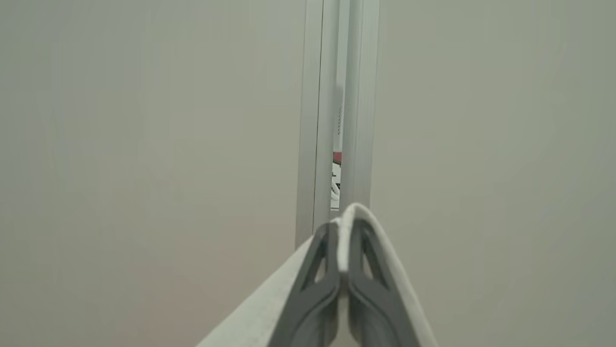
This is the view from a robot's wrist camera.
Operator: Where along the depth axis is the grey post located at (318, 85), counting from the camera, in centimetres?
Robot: 39.6 cm
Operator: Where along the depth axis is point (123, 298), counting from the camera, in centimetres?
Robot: 42.8 cm
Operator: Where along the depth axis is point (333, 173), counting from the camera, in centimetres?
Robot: 39.7 cm
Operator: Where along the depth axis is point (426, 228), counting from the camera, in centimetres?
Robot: 37.5 cm
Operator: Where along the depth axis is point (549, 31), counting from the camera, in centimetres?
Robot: 34.3 cm
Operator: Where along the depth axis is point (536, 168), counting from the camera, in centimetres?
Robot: 35.0 cm
